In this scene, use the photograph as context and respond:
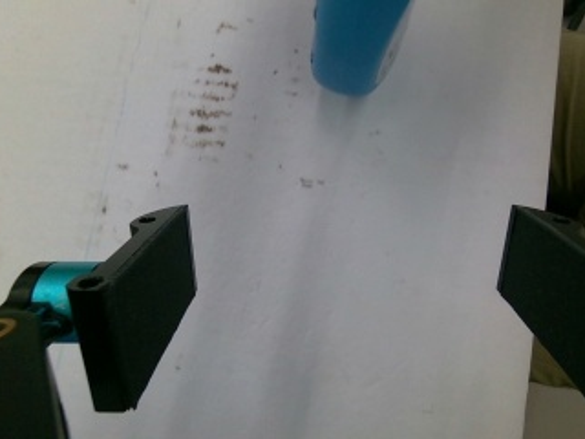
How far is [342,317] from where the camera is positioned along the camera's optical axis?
0.839 ft

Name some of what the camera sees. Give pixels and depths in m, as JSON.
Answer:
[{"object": "blue bottle", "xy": [355, 46], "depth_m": 0.199}]

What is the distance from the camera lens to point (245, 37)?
28.8cm

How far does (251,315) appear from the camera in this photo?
0.259 meters

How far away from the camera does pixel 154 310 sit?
0.279 feet

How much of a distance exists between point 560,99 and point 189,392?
0.451 meters

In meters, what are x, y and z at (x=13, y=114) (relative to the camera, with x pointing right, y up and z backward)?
(-0.196, 0.074, -0.288)

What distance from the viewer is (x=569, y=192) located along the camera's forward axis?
43.7cm

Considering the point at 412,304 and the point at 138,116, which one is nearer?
the point at 412,304

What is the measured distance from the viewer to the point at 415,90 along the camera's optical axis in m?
0.276

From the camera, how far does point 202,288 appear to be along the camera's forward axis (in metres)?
0.263

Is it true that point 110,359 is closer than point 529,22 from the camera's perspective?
Yes

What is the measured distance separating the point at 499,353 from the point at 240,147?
21.9 centimetres

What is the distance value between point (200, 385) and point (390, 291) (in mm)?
135

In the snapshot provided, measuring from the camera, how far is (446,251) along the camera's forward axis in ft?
0.850

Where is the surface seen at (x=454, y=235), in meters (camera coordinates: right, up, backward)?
(0.108, -0.010, -0.260)

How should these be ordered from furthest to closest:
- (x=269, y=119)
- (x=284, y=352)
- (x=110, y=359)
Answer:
(x=269, y=119)
(x=284, y=352)
(x=110, y=359)

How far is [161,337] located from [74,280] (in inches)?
0.94
